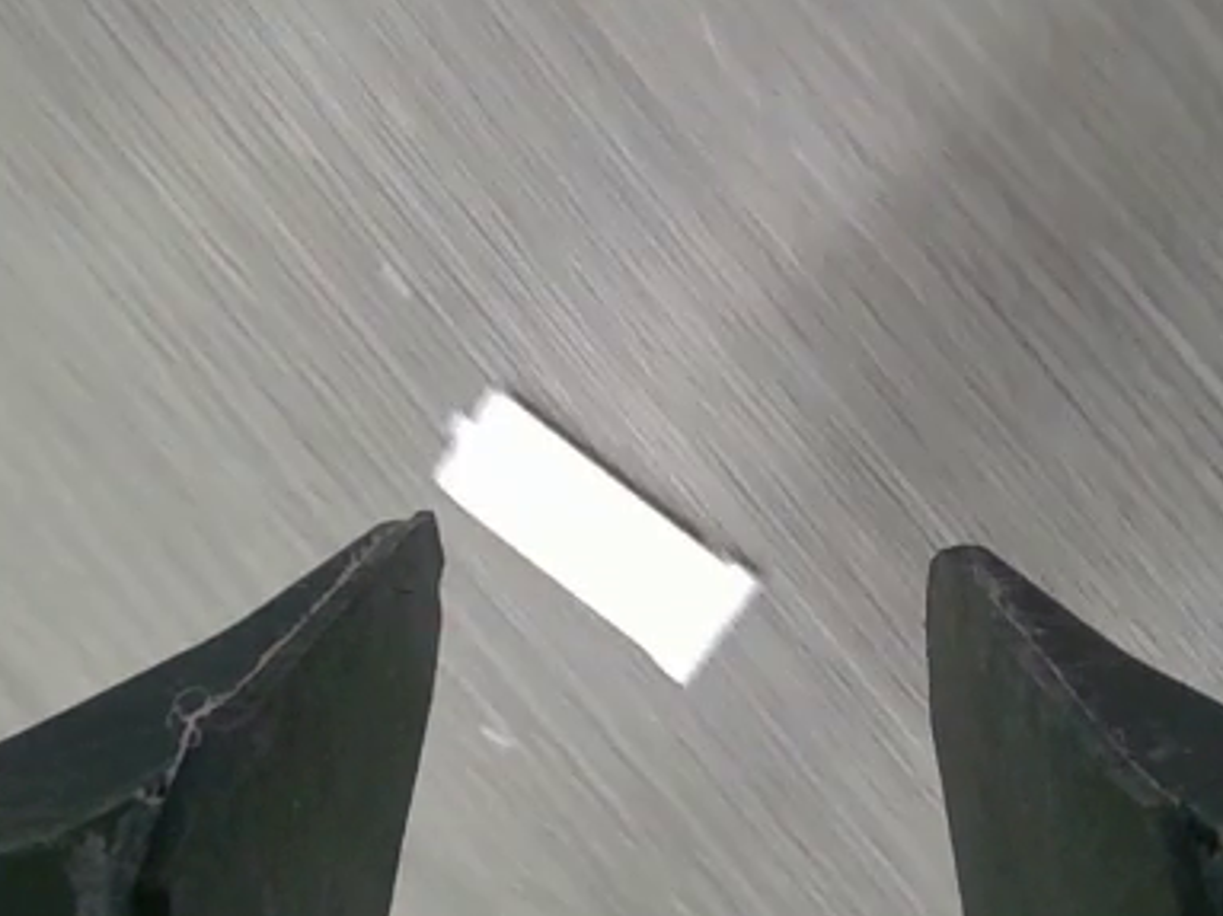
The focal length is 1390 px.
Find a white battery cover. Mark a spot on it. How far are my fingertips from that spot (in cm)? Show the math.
Where the fingertips would meet: at (675, 563), depth: about 14.9 cm
White battery cover: at (595, 537), depth: about 27.3 cm
Forward = object depth - fingertip depth = 27.3 - 14.9 = 12.4 cm
Right of the fingertips: about -1.8 cm
Down from the fingertips: about 0.9 cm
Distance = sqrt(forward^2 + right^2 + down^2) = sqrt(12.4^2 + (-1.8)^2 + 0.9^2) = 12.6 cm
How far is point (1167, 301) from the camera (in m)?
0.240
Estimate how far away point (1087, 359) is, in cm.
24.5
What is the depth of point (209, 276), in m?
0.286
